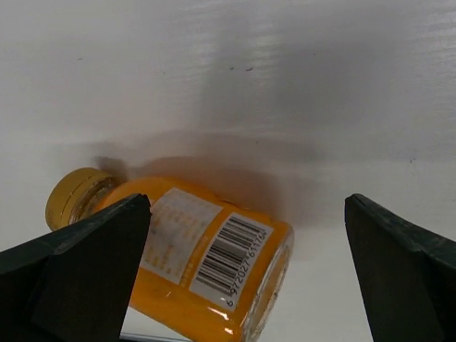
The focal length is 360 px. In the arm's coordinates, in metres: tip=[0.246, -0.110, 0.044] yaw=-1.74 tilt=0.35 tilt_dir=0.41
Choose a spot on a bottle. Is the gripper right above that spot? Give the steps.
Bottle: at (206, 259)
Where the gripper would land: (259, 156)
Error right in the image ≈ -0.009 m
Error up in the image ≈ -0.010 m
Image right, in the arm's axes = (cos(yaw), sin(yaw)) = (cos(-1.74), sin(-1.74)) = (-0.168, -0.986)
Image up, in the arm's axes = (-sin(yaw), cos(yaw)) = (0.986, -0.168)
Move = error right × image right + error up × image up = -0.009 × (-0.168, -0.986) + (-0.010) × (0.986, -0.168) = (-0.008, 0.011) m
Target = tip + move = (0.246, -0.110) + (-0.008, 0.011) = (0.238, -0.099) m
Distance to move = √((-0.008)² + 0.011²) = 0.014 m
Lined up (within 0.02 m)? 0.014 < 0.02, so yes
